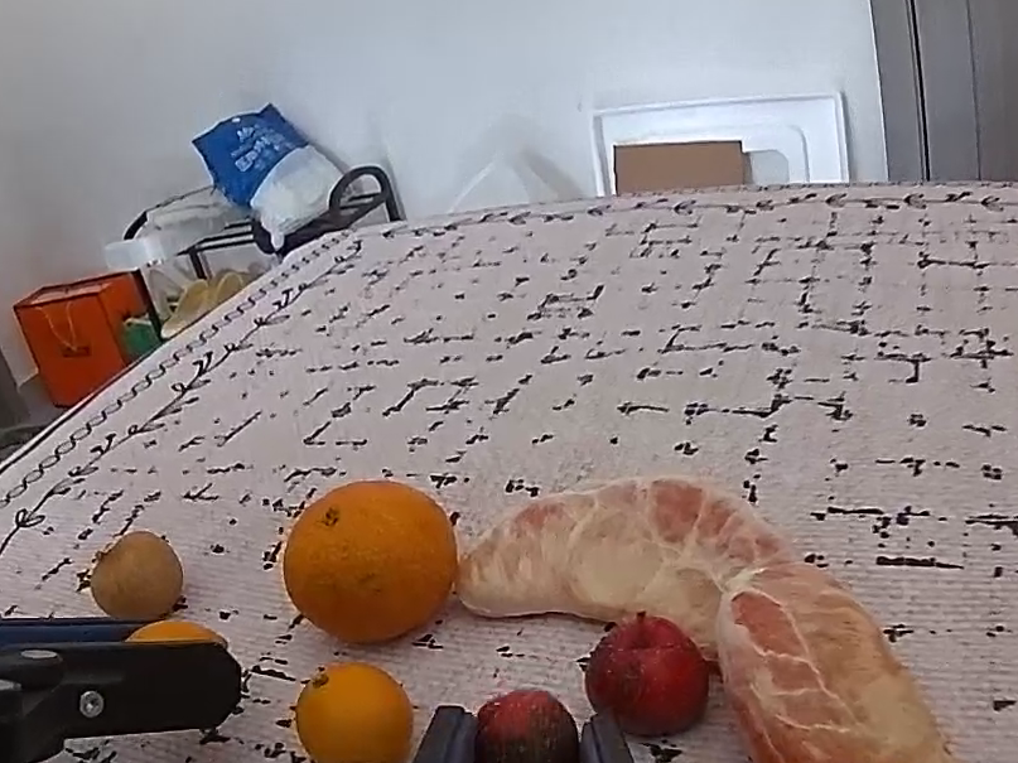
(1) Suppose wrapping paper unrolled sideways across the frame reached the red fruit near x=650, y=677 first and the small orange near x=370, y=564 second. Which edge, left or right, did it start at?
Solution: Right.
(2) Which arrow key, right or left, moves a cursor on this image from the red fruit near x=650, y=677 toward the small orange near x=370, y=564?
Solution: Left.
